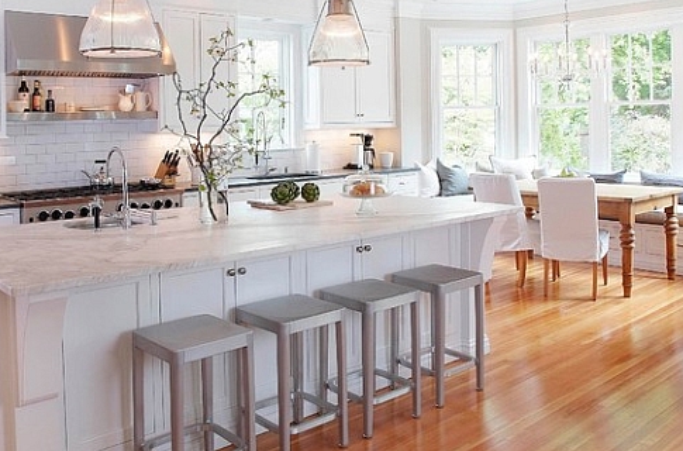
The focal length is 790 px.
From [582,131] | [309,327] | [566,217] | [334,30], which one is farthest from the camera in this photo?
[582,131]

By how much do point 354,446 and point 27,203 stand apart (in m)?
3.09

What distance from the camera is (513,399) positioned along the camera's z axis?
3.98 metres

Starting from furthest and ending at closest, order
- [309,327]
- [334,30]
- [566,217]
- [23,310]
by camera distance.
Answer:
1. [566,217]
2. [334,30]
3. [309,327]
4. [23,310]

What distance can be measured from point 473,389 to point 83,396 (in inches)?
79.6

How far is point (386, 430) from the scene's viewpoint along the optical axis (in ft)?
11.9

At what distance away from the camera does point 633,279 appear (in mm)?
6800

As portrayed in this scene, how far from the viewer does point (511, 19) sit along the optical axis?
8734 mm

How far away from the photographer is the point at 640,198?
6.09 m

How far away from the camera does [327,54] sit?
13.1 feet

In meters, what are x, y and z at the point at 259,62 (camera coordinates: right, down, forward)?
(-0.78, -1.56, 7.62)

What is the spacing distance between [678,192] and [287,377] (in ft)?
15.1

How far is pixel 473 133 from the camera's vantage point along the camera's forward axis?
8.86 m

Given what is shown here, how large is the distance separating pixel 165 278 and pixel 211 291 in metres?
0.23

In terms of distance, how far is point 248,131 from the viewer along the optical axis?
7507mm

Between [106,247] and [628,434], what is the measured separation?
2.40m

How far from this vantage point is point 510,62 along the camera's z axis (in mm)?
8819

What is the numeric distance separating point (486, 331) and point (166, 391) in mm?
2561

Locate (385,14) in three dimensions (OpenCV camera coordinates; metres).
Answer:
(0.44, -2.14, 8.09)

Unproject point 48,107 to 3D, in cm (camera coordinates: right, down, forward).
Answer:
(-216, -87, 588)

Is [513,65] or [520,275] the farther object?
[513,65]

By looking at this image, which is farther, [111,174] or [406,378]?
[111,174]

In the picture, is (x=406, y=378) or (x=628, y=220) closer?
(x=406, y=378)
